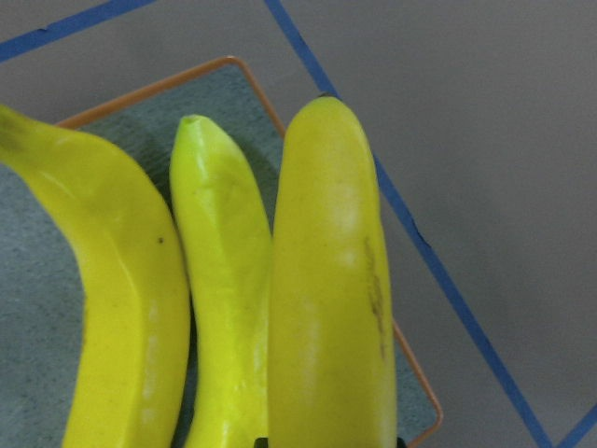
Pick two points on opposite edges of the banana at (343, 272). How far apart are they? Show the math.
Actual span ≈ 3.7 cm
Edge pixels: (272, 272), (387, 272)
Span in pixels = 387 - 272 = 115 px
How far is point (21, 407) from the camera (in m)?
0.18
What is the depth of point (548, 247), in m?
0.33
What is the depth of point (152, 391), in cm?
16.8
